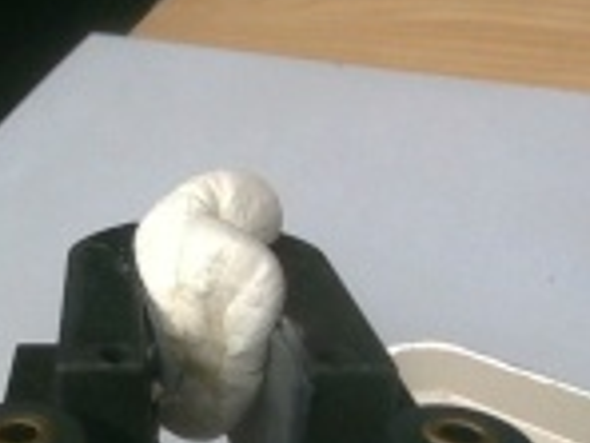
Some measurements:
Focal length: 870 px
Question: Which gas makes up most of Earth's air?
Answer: Nitrogen

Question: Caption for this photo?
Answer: Folded white item at a dark gripper

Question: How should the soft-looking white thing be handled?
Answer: Grip it gently and avoid squeezing it too hard, since it looks soft.

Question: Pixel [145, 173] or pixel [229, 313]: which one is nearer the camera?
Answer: Pixel [229, 313].

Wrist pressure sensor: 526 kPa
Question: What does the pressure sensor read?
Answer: The wrist pressure sensor reads 526 kPa.

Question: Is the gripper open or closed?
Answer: It looks partly closed, with the white item between its dark jaws.

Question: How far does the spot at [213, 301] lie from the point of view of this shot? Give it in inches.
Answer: 3.6 inches.

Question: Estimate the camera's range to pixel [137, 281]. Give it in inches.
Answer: 3.8 inches.

